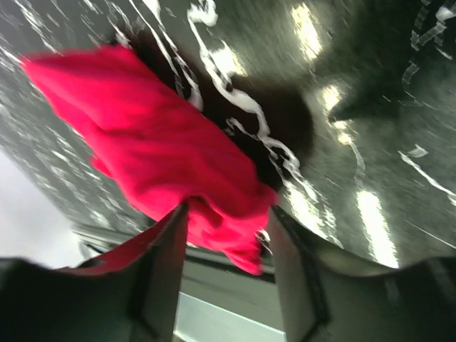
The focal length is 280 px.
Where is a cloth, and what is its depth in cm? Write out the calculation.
Location: (167, 156)
Endpoints: (120, 189), (194, 107)
Size in pixels = sqrt((194 - 120)^2 + (189 - 107)^2) = 110 px
Physical size ≈ 7.2 cm
Distance = focal length * physical size / size in pixels = 280 * 7.2 / 110 = 18.3 cm
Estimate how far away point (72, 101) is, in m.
0.174
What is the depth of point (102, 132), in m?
0.177
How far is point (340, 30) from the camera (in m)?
0.126
